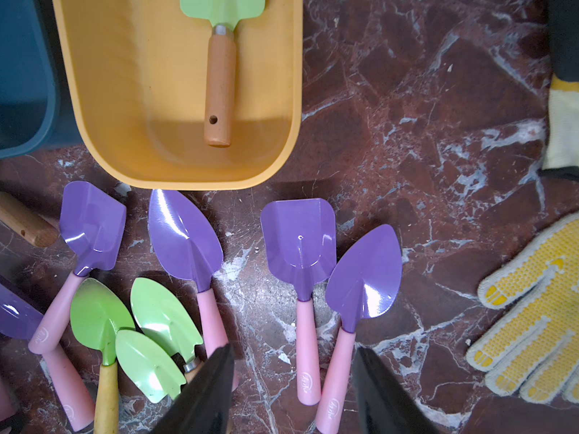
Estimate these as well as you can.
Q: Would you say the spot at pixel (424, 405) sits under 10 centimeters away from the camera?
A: No.
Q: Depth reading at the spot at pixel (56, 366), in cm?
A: 29.6
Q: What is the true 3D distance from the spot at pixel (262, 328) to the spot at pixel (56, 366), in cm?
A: 25.7
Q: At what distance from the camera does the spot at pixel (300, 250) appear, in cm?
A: 24.3
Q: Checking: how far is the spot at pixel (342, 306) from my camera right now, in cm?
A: 25.7
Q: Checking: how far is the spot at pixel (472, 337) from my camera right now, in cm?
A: 25.5
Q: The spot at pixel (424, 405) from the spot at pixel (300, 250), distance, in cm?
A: 22.7
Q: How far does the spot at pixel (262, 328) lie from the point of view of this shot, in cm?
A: 27.9
